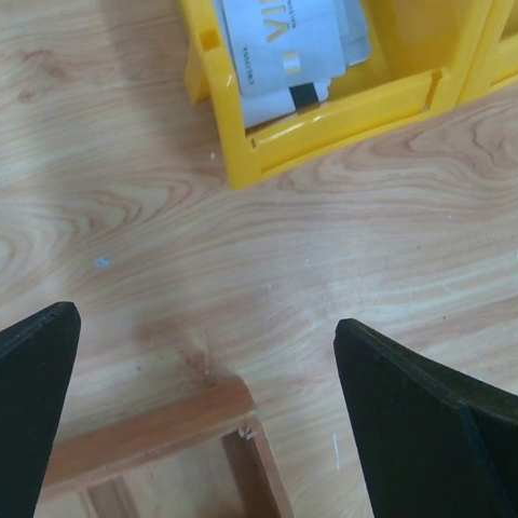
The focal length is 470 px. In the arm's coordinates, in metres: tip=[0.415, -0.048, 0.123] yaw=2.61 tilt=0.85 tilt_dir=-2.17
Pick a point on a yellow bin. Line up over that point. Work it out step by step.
Yellow bin: at (393, 91)
Going straight down, the gripper lands at: (185, 292)
Gap right in the picture ≈ 0.092 m
Gap up in the picture ≈ 0.097 m
Picture right, in the arm's axes = (cos(yaw), sin(yaw)) = (cos(2.61), sin(2.61)) = (-0.862, 0.507)
Picture up, in the arm's axes = (-sin(yaw), cos(yaw)) = (-0.507, -0.862)
Move = gap right * picture right + gap up * picture up = 0.092 * (-0.862, 0.507) + 0.097 * (-0.507, -0.862) = (-0.128, -0.037) m
New position = tip + move = (0.415, -0.048) + (-0.128, -0.037) = (0.287, -0.085) m
Length of the move = sqrt((-0.128)^2 + (-0.037)^2) = 0.133 m
Already lined up (within 0.02 m)? 0.133 >= 0.02, so no
